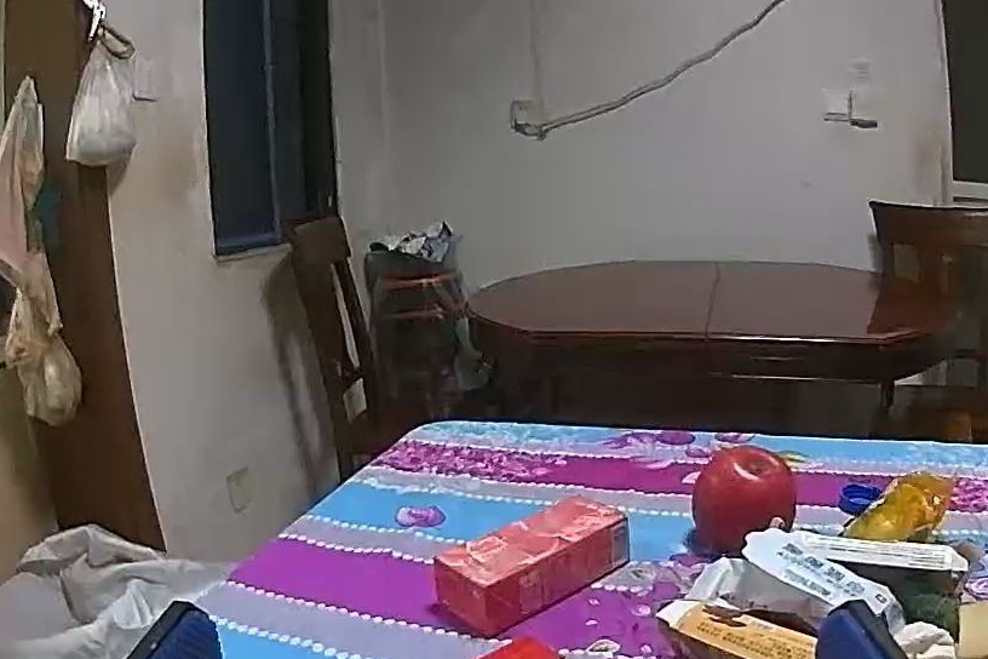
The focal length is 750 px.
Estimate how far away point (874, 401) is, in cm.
196.2
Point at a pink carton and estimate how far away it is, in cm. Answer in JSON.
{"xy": [532, 566], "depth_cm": 46.7}
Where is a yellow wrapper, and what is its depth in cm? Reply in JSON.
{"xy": [909, 509], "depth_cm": 48.3}
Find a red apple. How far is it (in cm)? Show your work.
Pixel: (744, 497)
Edges: (690, 501), (796, 501)
Apparent span = 796 - 690 = 106 px
True span: about 7.8 cm
Distance from the camera = focal length * true span / apparent span = 750 * 7.8 / 106 = 55.2 cm
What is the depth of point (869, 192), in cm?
206.8
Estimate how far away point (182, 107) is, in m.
1.509
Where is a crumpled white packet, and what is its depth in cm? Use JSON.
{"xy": [834, 569], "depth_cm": 42.0}
